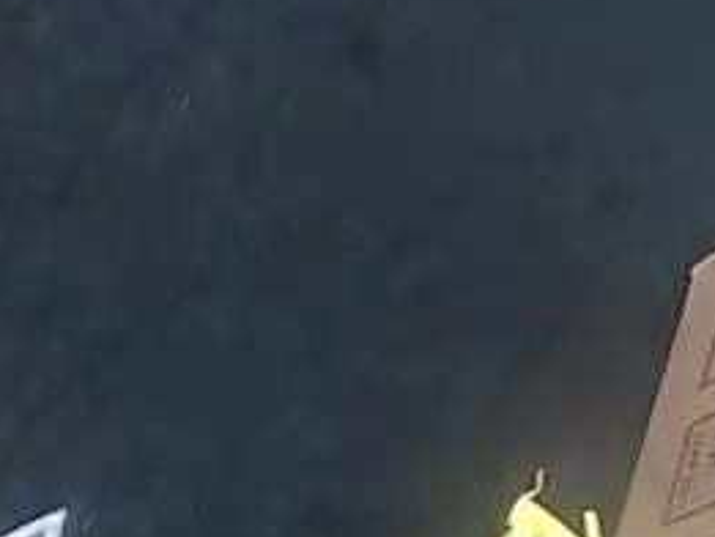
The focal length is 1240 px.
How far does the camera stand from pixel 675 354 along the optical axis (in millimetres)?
268

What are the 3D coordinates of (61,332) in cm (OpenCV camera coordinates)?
(-5.2, 1.1, 21.4)

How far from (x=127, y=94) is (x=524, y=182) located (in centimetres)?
8.7

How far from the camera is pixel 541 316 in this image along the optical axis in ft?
0.85

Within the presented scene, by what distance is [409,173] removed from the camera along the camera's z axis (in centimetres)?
26.2

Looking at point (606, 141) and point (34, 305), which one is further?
point (606, 141)

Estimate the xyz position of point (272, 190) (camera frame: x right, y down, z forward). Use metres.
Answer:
(-0.017, -0.015, 0.246)

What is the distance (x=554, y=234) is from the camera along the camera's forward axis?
271mm

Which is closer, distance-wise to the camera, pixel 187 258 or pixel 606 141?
pixel 187 258

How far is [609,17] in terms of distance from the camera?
0.31 meters

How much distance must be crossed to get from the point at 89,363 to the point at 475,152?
10.1 centimetres

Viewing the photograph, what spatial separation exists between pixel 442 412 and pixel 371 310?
24 mm

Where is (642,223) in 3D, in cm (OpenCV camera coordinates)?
(6.2, -0.9, 28.2)

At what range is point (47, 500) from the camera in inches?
7.84

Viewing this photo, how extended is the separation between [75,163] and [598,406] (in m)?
0.11

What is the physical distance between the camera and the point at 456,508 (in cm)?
23.1

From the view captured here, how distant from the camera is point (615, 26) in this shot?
1.007 ft

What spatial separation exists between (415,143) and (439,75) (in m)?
0.02

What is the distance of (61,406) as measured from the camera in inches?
8.18
